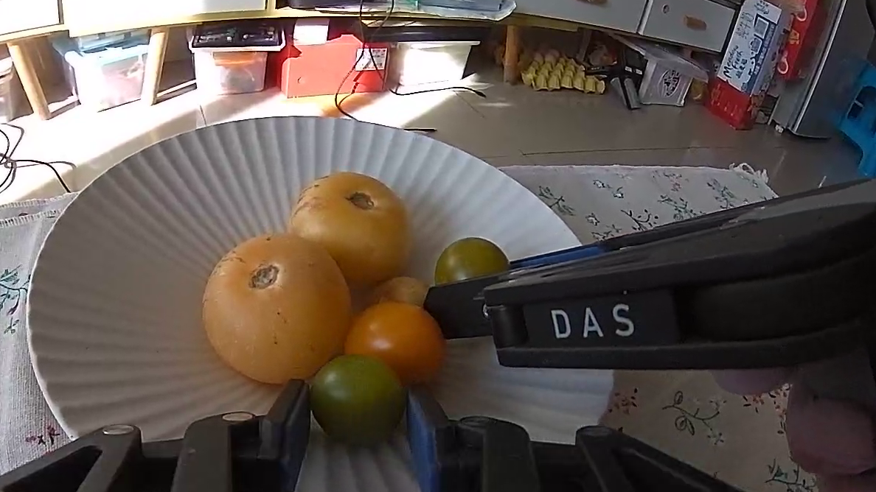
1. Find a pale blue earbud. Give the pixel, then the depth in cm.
Not in view.
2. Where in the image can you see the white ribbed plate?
column 139, row 280
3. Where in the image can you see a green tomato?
column 358, row 397
